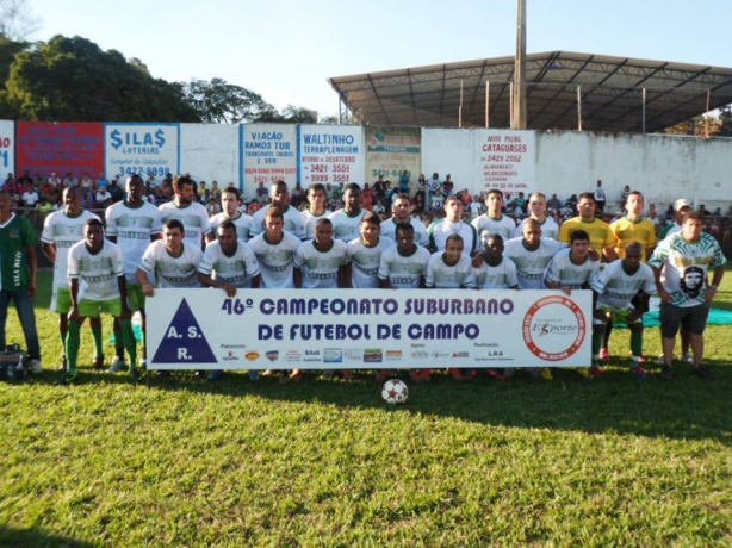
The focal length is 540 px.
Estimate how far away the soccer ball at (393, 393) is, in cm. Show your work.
Edge pixels: (381, 391), (409, 391)
Real size ≈ 28.5 cm
Apparent size = 409 − 381 = 28 px
Depth = focal length × real size ÷ apparent size = 540 × 28.5 ÷ 28 = 549.6 cm
